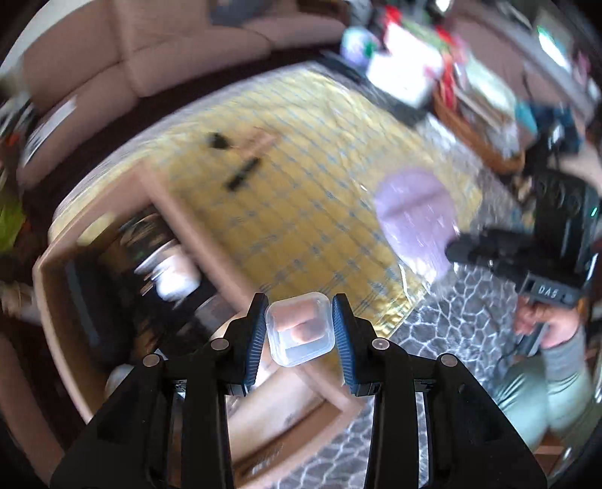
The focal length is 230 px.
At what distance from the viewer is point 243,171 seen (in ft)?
1.136

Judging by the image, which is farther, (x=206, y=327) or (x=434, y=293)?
(x=434, y=293)

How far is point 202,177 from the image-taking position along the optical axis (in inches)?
13.20

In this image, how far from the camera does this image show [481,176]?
416mm

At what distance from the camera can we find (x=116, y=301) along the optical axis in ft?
0.656

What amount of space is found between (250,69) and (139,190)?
936mm

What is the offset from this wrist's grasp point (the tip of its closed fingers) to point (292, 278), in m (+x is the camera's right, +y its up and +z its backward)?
(-0.008, -0.010, -0.154)

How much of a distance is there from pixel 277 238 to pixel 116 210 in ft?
0.787

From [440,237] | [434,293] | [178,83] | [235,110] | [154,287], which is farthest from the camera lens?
[178,83]

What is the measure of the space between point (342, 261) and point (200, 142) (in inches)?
12.53

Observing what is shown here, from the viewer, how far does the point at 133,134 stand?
0.693 m

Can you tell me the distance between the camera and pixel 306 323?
119mm

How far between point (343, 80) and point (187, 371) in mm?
685

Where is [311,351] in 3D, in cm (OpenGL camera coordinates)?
(0.7, -5.9, -11.6)

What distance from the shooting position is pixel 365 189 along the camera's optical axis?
14.04 inches

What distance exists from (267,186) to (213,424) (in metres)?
0.326

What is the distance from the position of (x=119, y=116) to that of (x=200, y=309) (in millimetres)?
879

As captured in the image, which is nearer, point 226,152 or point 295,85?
point 226,152

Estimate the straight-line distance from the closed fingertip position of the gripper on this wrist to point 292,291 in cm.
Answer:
14.9

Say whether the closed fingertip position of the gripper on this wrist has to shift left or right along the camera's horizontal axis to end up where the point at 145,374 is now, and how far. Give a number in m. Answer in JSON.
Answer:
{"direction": "left", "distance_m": 0.054}

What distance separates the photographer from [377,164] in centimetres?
38.3

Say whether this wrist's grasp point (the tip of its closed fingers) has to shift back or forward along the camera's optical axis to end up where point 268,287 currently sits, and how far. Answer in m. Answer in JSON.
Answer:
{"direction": "forward", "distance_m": 0.146}

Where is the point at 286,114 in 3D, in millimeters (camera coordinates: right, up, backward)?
(-26, 258, -419)

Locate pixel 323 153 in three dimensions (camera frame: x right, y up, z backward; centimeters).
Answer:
(4.1, 15.4, -38.1)

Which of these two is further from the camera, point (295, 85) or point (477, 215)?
point (295, 85)

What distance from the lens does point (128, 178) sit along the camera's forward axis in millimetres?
236

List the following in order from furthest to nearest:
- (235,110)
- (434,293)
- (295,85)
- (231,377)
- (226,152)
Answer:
(295,85) → (235,110) → (226,152) → (434,293) → (231,377)
